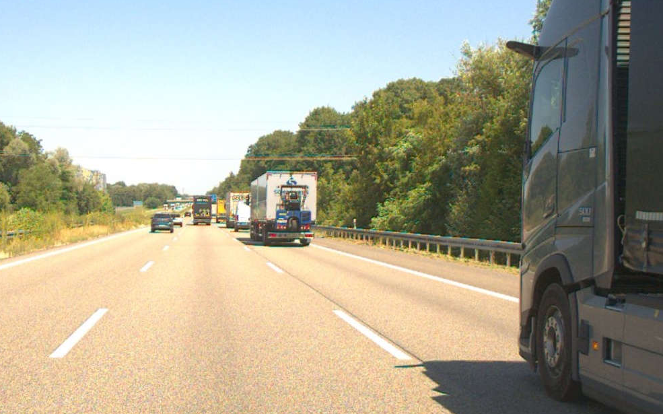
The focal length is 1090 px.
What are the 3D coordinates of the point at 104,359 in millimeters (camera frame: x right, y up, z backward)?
(-2399, -1545, -11349)

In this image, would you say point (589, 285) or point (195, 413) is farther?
point (589, 285)

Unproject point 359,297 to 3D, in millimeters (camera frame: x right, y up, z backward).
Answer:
(508, -1618, -20435)

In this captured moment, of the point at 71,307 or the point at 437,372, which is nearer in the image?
the point at 437,372

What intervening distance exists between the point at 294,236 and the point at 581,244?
45.2 meters

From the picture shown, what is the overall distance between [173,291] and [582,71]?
44.1 feet

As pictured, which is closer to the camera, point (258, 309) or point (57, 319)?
point (57, 319)

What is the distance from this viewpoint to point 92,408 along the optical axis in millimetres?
8530

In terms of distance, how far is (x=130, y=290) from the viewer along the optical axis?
21.5 meters

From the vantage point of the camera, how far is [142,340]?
13140 millimetres

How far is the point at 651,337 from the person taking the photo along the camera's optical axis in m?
7.71

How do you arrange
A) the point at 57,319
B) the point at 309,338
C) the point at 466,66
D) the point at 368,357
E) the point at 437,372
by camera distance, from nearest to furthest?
the point at 437,372, the point at 368,357, the point at 309,338, the point at 57,319, the point at 466,66

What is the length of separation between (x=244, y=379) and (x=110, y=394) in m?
1.50

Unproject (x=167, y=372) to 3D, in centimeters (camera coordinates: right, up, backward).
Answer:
(-159, -153, -1045)

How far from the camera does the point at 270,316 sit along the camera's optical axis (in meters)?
16.5

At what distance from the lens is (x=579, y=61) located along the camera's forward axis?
9482 mm

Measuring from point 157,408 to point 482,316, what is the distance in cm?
944

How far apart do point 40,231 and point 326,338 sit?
3758 centimetres

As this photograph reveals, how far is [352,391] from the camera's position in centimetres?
959

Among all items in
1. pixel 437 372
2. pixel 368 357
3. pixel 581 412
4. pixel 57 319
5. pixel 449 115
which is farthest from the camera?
pixel 449 115

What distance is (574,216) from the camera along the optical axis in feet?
30.7

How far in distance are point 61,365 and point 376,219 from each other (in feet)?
200

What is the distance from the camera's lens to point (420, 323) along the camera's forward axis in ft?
52.7
